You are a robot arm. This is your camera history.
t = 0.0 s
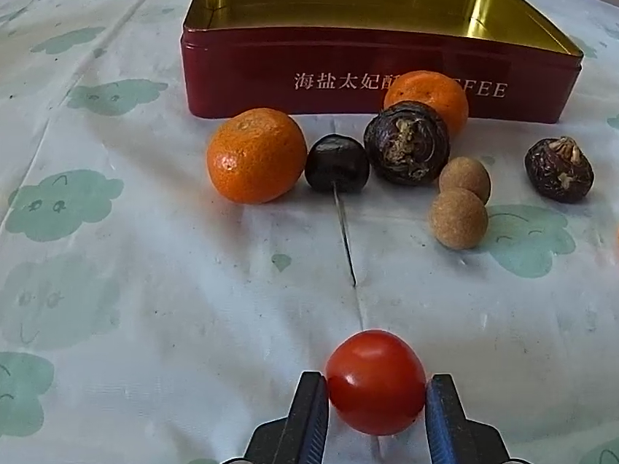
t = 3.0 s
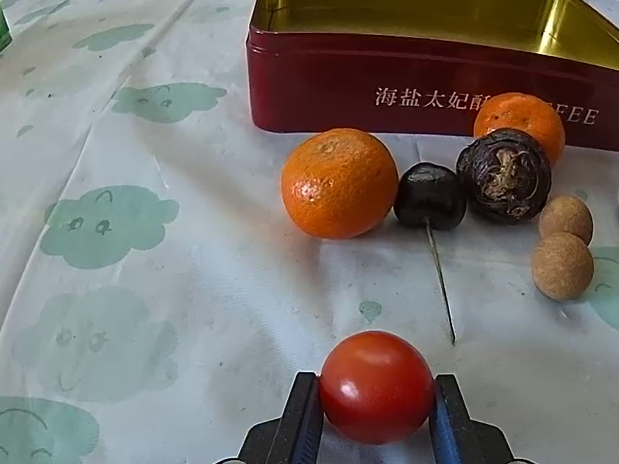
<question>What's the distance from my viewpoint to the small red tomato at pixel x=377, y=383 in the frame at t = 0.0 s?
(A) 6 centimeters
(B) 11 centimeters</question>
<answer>(B) 11 centimeters</answer>
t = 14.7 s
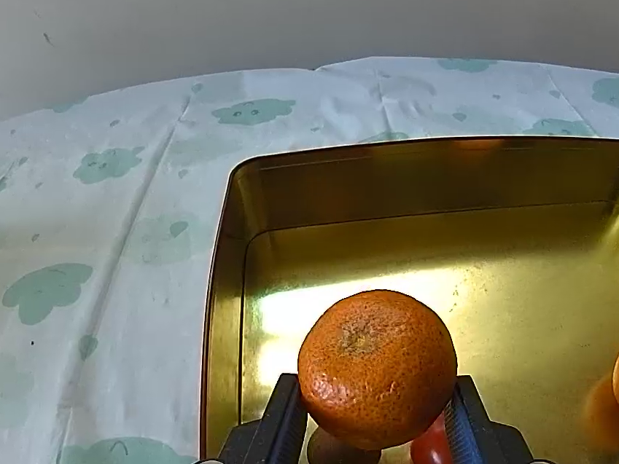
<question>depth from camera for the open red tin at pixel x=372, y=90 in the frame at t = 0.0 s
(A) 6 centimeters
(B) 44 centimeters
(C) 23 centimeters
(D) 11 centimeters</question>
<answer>(C) 23 centimeters</answer>
